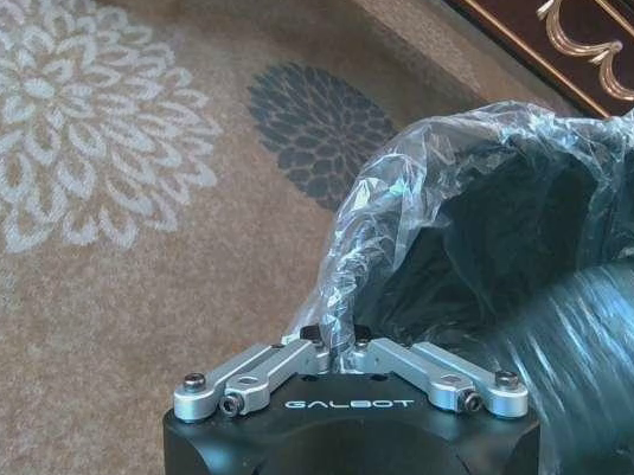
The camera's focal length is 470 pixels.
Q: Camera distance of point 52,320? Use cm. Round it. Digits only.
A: 42
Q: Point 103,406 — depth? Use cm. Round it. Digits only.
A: 41
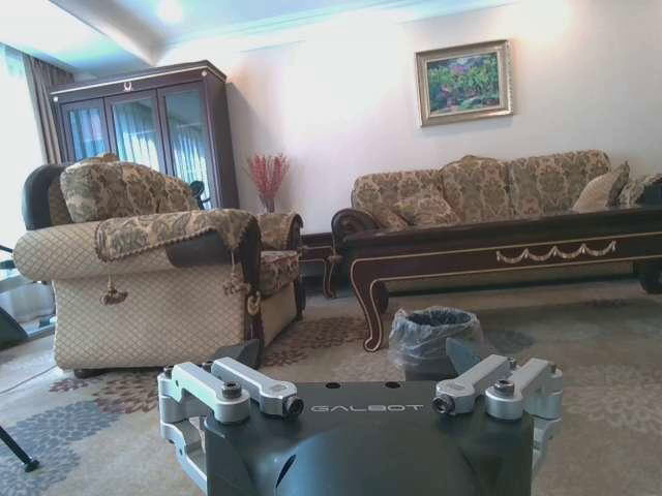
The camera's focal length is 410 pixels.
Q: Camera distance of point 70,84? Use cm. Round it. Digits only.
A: 364
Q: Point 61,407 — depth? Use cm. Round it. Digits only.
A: 148
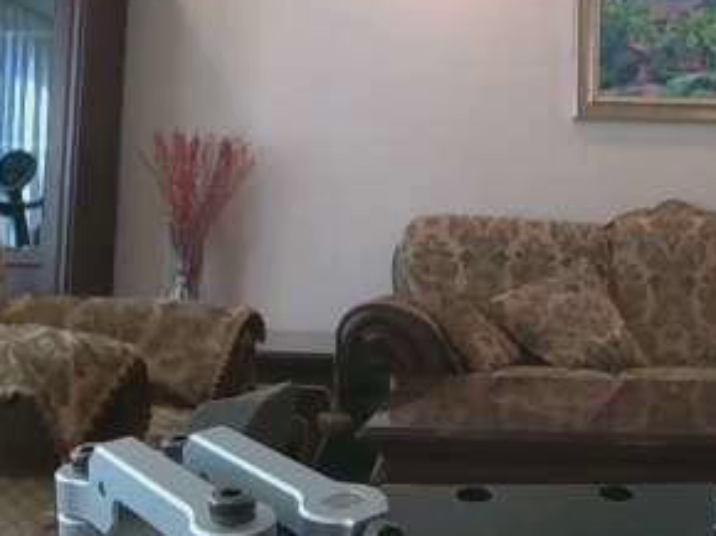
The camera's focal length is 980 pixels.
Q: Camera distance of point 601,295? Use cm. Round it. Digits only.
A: 330
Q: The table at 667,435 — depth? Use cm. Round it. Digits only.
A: 163
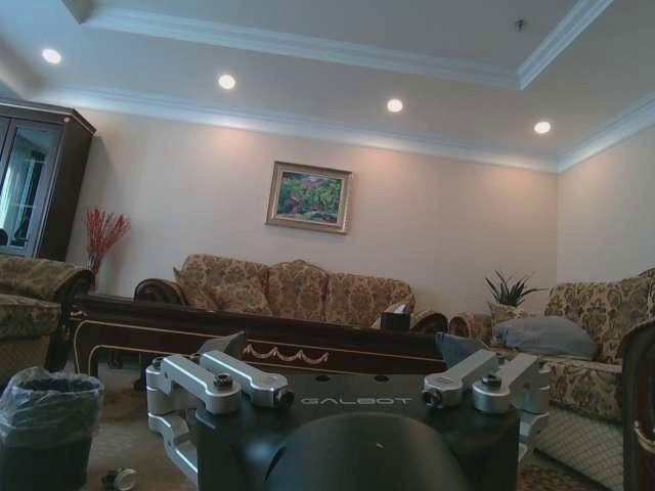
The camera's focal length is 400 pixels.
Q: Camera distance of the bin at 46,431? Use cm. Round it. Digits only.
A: 101
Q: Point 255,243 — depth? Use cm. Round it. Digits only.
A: 384
